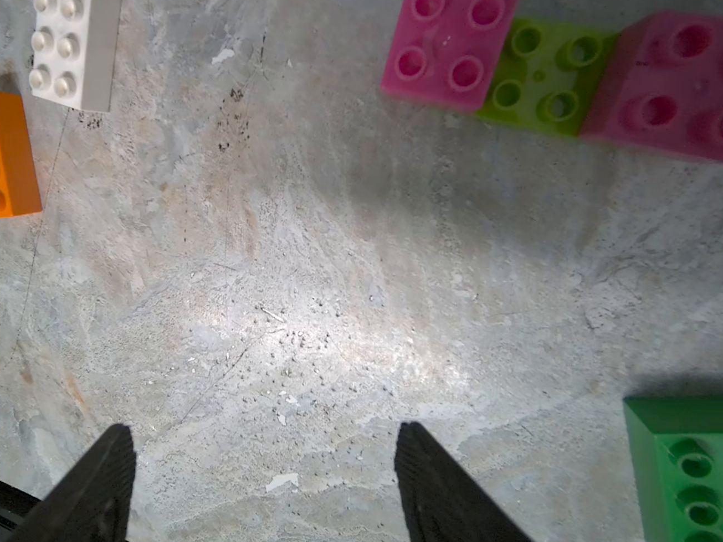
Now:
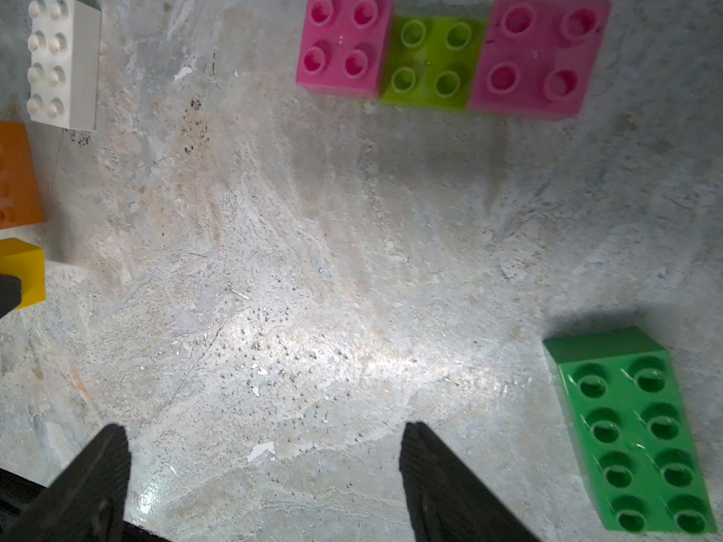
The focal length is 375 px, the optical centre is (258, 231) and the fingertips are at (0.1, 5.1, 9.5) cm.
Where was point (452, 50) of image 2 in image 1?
[575, 66]
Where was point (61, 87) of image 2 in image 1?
[73, 60]
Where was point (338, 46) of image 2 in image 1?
[443, 47]
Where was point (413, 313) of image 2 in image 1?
[476, 354]
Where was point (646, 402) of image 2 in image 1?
out of view
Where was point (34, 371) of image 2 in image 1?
[22, 373]
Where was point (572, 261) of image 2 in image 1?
[671, 317]
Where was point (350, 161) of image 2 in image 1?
[420, 180]
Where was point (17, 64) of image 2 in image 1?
[15, 24]
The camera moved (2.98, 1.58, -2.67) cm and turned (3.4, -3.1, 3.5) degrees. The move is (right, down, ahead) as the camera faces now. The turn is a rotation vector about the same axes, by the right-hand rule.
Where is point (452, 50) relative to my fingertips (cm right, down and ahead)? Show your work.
Match in image 1: (575, 66)
Lens distortion: small
Corrected for the turn = (575, 66) rotated by (-3.4, 3.1, -3.5) degrees = (592, 65)
Shift in x = 592 − 452 = 140 px
Pixels from centre = 592 − 258 = 334 px
Depth = (focal length × move right − pixels from centre × move ahead) / shift = (375 × 2.98 − 334 × (-2.67)) / 140 = (1117.5 − (-891.78)) / 140 = 2009.28 / 140 = 14.4 cm
Right of the camera ≈ 7.5 cm
Down from the camera ≈ -6.5 cm
From the fingertips = (right, down, depth) − fingertips = (7.5, -6.5, 14.4) − (0.1, 5.1, 9.5) = (7.4, -11.6, 4.9) cm
Would closing now pinch that exact spot? no
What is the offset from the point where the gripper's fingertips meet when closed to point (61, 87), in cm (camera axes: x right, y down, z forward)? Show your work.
Match in image 1: (73, 60)
Lens distortion: small
Corrected for the turn = (73, 60) rotated by (-3.4, 3.1, -3.5) degrees = (93, 100)
Shift in x = 93 − 61 = 32 px
Pixels from centre = 93 − 258 = -165 px
Depth = (focal length × move right − pixels from centre × move ahead) / shift = (375 × 2.98 − (-165) × (-2.67)) / 32 = (1117.5 − 440.55) / 32 = 676.95 / 32 = 21.2 cm
Right of the camera ≈ -11.2 cm
Down from the camera ≈ -7.6 cm
From the fingertips = (right, down, depth) − fingertips = (-11.2, -7.6, 21.2) − (0.1, 5.1, 9.5) = (-11.3, -12.7, 11.7) cm
Would closing now pinch that exact spot? no
